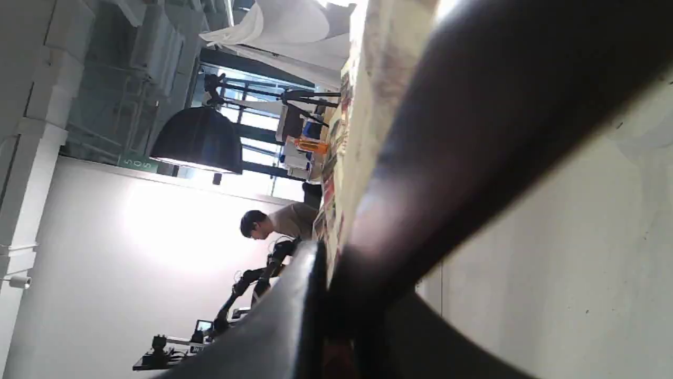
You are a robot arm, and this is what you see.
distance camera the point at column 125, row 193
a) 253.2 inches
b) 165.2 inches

b) 165.2 inches

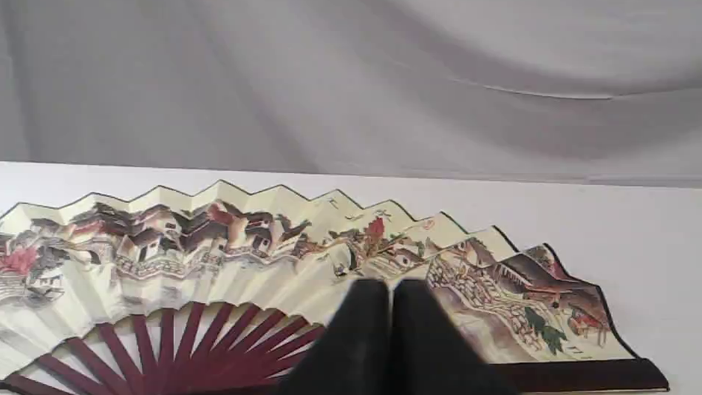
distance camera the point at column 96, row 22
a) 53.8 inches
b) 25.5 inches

a) 53.8 inches

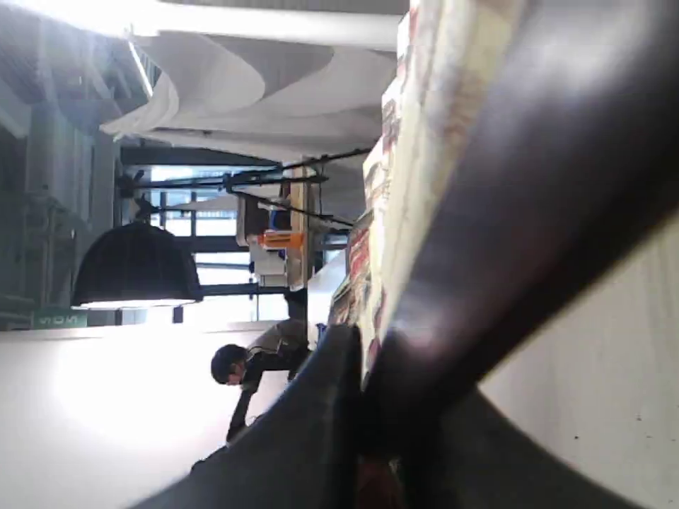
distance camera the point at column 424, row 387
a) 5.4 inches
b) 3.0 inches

b) 3.0 inches

